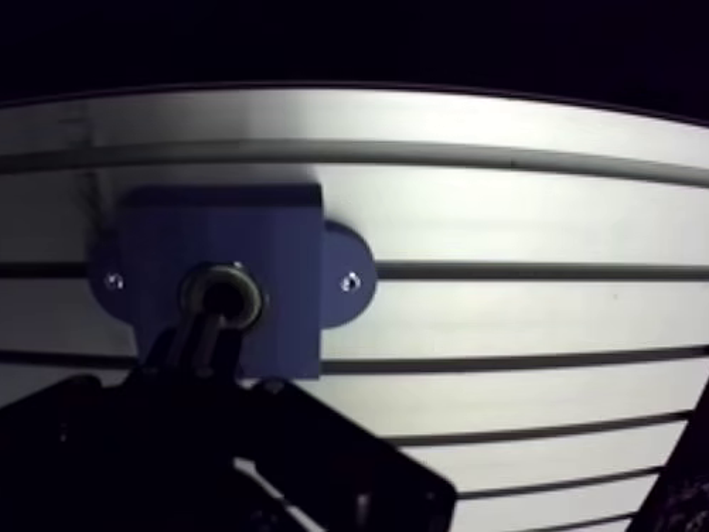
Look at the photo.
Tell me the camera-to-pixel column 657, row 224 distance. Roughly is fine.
~23 cm

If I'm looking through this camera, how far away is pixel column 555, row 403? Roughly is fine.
~27 cm

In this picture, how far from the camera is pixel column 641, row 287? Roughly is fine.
~24 cm

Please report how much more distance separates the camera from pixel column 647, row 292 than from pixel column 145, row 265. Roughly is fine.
~5 cm

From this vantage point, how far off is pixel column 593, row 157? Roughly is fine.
~21 cm

